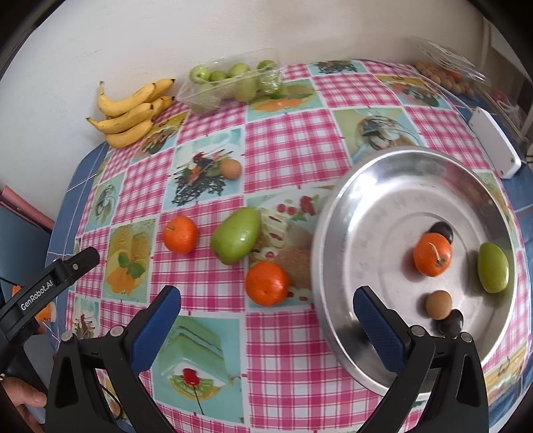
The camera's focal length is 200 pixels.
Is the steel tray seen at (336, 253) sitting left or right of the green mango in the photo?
right
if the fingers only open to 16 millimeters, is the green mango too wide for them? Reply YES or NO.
YES
